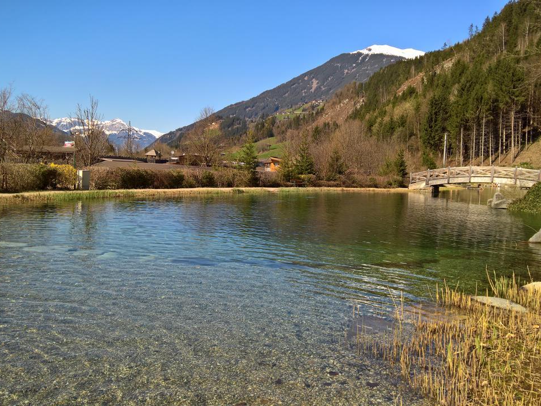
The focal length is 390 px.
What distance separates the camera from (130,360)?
497cm

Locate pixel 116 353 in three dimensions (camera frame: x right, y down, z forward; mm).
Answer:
(-2038, 1988, 5135)

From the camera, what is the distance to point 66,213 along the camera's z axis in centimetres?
2063

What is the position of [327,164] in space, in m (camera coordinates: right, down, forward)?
(8.95, -6.09, 61.02)

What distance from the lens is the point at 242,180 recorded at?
50.5 m

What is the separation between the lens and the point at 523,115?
72.5 metres

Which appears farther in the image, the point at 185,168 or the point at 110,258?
the point at 185,168

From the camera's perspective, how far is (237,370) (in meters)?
4.77

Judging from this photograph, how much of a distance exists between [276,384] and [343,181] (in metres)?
56.6

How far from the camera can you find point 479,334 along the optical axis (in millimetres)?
5790

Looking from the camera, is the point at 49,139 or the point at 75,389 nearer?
the point at 75,389

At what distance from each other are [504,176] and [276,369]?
4470cm

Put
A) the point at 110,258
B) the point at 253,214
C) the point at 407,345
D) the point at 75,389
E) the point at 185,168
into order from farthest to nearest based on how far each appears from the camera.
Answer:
1. the point at 185,168
2. the point at 253,214
3. the point at 110,258
4. the point at 407,345
5. the point at 75,389

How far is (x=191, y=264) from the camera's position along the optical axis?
1061cm

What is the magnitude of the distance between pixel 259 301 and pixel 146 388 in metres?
3.46

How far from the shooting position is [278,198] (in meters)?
38.3

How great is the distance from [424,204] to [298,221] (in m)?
17.7

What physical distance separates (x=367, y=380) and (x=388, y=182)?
190 ft

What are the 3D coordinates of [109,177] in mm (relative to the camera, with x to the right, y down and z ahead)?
(-15598, -2481, 37511)

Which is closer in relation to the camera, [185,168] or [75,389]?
[75,389]

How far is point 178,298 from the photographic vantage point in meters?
7.57

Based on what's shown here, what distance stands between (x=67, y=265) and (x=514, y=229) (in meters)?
19.2

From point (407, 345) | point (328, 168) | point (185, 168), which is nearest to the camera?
point (407, 345)
